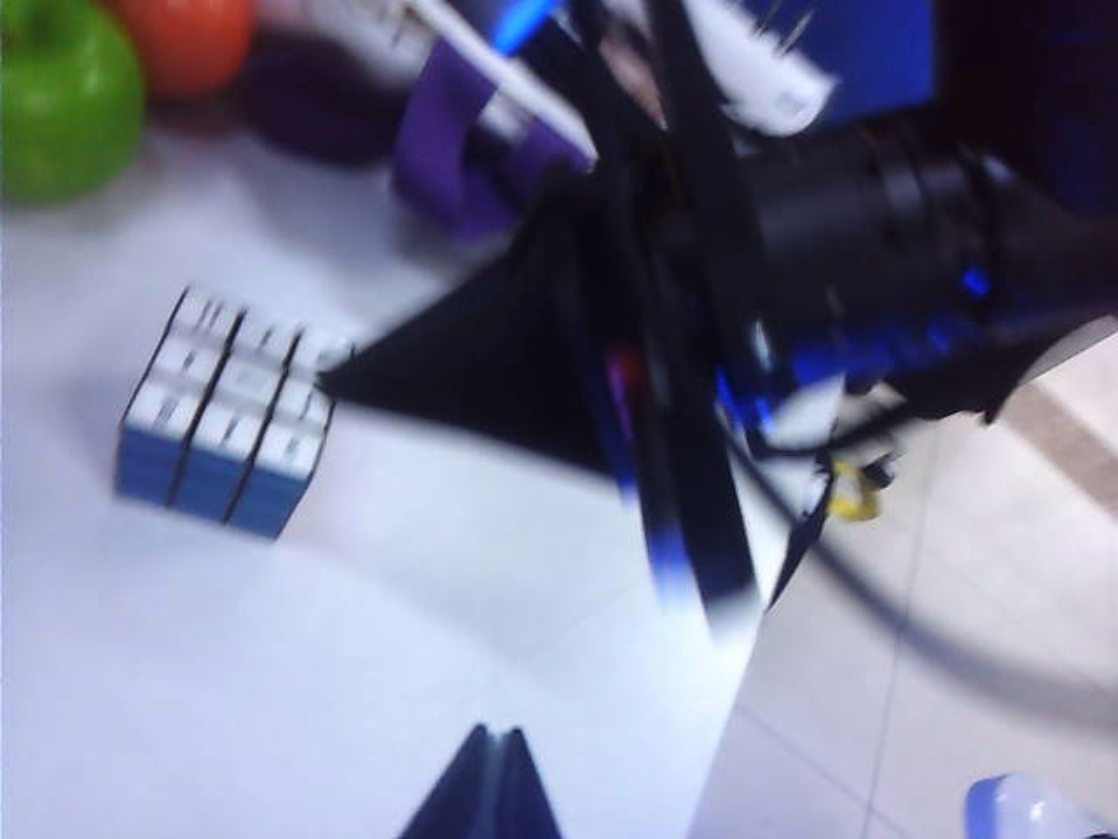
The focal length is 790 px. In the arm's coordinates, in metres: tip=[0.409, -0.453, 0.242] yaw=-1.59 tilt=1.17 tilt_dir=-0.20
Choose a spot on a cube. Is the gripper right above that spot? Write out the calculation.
Cube: pixel (227, 418)
Going straight down, the gripper lands: below the image
Gap right in the image ≈ -0.049 m
Gap up in the image ≈ 0.120 m
Image right, in the arm's axes = (cos(yaw), sin(yaw)) = (cos(-1.59), sin(-1.59)) = (-0.019, -1.000)
Image up, in the arm's axes = (-sin(yaw), cos(yaw)) = (1.000, -0.019)
Move = gap right × image right + gap up × image up = -0.049 × (-0.019, -1.000) + 0.120 × (1.000, -0.019) = (0.121, 0.047) m
Target = tip + move = (0.409, -0.453) + (0.121, 0.047) = (0.530, -0.406) m
Length of the move = √(0.121² + 0.047²) = 0.130 m
Lined up (within 0.02 m)? 0.130 ≥ 0.02, so no
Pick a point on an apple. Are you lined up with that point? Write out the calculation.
Apple: pixel (72, 126)
Going straight down, the gripper lands: below the image
Gap right in the image ≈ -0.128 m
Gap up in the image ≈ 0.219 m
Image right, in the arm's axes = (cos(yaw), sin(yaw)) = (cos(-1.59), sin(-1.59)) = (-0.019, -1.000)
Image up, in the arm's axes = (-sin(yaw), cos(yaw)) = (1.000, -0.019)
Move = gap right × image right + gap up × image up = -0.128 × (-0.019, -1.000) + 0.219 × (1.000, -0.019) = (0.221, 0.124) m
Target = tip + move = (0.409, -0.453) + (0.221, 0.124) = (0.630, -0.329) m
Length of the move = √(0.221² + 0.124²) = 0.253 m
Lined up (within 0.02 m)? 0.253 ≥ 0.02, so no
